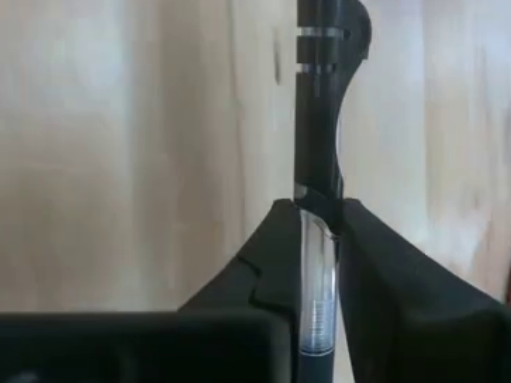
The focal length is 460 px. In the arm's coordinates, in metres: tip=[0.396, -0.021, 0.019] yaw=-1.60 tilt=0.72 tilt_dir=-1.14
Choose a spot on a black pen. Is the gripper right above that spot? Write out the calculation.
Black pen: pixel (320, 52)
Going straight down, the gripper lands at: (235, 195)
Offset right in the picture ~ -0.011 m, after correcting for the viewing angle (in raw pixels, the point is right of the landing spot)
Offset up in the picture ~ 0.037 m
Picture right, in the arm's axes = (cos(yaw), sin(yaw)) = (cos(-1.60), sin(-1.60)) = (-0.029, -1.000)
Picture up, in the arm's axes = (-sin(yaw), cos(yaw)) = (1.000, -0.029)
Move = offset right * picture right + offset up * picture up = -0.011 * (-0.029, -1.000) + 0.037 * (1.000, -0.029) = (0.037, 0.010) m
Goal = tip + move = (0.396, -0.021) + (0.037, 0.010) = (0.433, -0.011) m
Length of the move = sqrt(0.037**2 + 0.010**2) = 0.038 m
Lined up (within 0.02 m)? 0.038 >= 0.02, so no
